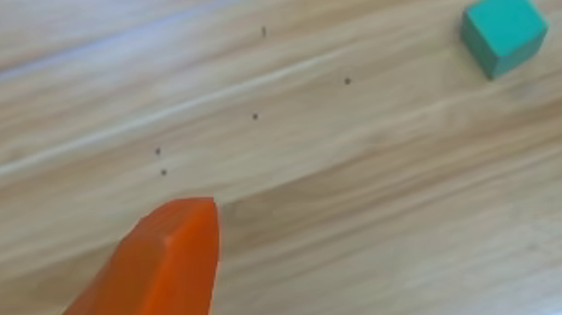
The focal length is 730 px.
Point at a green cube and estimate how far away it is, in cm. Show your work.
Pixel: (505, 28)
Edge pixels: (468, 52), (534, 8)
Size in pixels = √((534 − 468)² + (52 − 8)²) = 79 px
True size ≈ 5.2 cm
Distance from the camera = focal length × true size ÷ size in pixels = 730 × 5.2 ÷ 79 = 48.1 cm
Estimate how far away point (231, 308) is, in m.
0.46
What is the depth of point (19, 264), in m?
0.47
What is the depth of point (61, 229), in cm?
47.9
